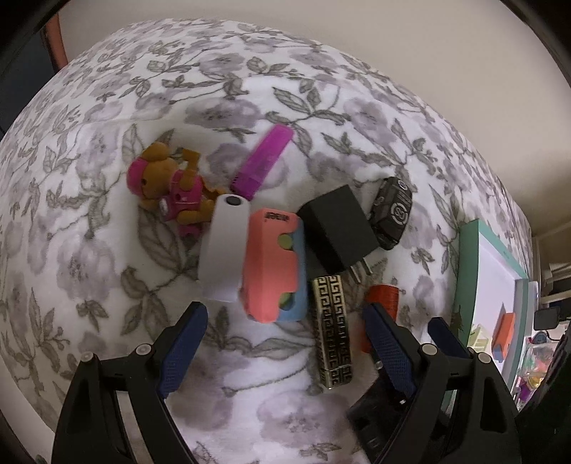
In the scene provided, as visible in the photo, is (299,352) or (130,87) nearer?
(299,352)

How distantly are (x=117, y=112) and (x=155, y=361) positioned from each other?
0.255m

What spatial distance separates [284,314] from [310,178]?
4.31 inches

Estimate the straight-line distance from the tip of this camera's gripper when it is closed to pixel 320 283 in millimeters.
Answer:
27

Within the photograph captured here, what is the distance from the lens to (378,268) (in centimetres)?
16.5

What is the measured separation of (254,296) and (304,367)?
0.218 ft

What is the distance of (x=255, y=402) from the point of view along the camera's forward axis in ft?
0.400

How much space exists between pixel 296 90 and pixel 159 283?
0.237 m

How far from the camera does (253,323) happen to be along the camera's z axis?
13.7cm

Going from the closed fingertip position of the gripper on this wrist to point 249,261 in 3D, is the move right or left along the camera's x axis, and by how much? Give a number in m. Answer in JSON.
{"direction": "left", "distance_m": 0.019}

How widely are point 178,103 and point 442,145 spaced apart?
1.159ft

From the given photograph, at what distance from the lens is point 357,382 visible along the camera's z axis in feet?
0.454

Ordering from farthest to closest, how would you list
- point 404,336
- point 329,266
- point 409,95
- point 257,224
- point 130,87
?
point 409,95 → point 130,87 → point 329,266 → point 257,224 → point 404,336

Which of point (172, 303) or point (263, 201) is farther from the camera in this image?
point (263, 201)

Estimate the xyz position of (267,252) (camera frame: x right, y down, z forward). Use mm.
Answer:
(-10, 4, 126)

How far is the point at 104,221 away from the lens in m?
0.131

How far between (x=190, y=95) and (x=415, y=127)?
283 millimetres

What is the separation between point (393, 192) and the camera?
0.525 ft

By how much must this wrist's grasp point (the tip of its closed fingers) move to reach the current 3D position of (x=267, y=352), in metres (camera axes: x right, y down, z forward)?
(-0.011, 0.037, 0.003)

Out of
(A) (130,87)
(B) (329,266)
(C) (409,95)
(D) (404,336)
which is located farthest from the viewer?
(C) (409,95)

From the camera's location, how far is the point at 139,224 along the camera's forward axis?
13.7cm

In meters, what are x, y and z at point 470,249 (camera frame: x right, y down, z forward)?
(0.201, 0.004, 0.174)

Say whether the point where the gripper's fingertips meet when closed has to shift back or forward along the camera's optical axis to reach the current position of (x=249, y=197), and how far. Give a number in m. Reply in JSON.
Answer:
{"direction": "forward", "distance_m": 0.024}

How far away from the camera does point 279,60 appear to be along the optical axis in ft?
0.722

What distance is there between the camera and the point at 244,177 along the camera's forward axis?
0.502ft

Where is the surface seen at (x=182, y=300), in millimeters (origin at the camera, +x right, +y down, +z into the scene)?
(-68, 37, 131)
